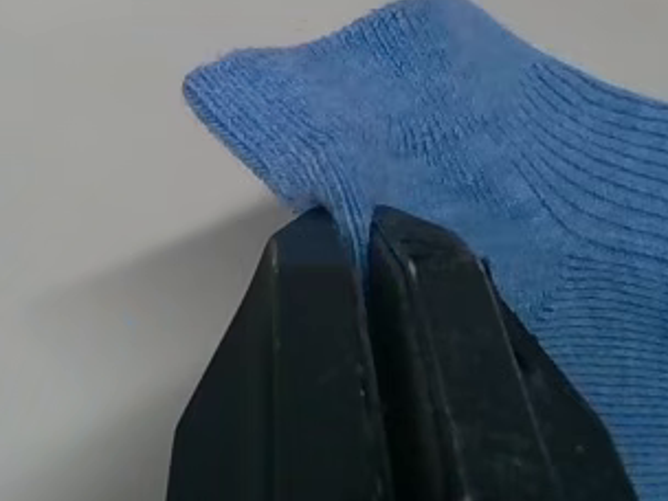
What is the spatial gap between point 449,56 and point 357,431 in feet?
0.265

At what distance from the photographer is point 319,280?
7.6 centimetres

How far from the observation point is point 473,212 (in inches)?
4.90

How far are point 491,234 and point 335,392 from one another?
0.214ft

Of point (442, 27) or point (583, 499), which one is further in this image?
point (442, 27)

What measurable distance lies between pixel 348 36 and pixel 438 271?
0.199ft

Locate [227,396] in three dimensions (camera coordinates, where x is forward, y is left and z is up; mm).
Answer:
(67, 8, -11)

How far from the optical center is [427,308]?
7.3 centimetres

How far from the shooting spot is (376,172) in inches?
4.29

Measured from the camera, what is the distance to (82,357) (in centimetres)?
14.8

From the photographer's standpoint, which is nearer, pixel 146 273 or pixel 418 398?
pixel 418 398

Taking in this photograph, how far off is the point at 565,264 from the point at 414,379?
64 mm

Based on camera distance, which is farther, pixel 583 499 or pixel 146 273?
pixel 146 273

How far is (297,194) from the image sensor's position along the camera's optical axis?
0.309ft

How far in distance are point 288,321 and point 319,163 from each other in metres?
0.031

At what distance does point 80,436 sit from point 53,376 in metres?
0.012

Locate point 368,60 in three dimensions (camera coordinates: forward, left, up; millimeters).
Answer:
(125, -5, 28)

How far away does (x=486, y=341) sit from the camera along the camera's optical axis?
71 millimetres

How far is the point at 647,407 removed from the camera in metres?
0.123

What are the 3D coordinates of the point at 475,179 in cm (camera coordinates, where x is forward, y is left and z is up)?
(12.6, -2.0, 1.0)

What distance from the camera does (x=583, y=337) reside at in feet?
0.410
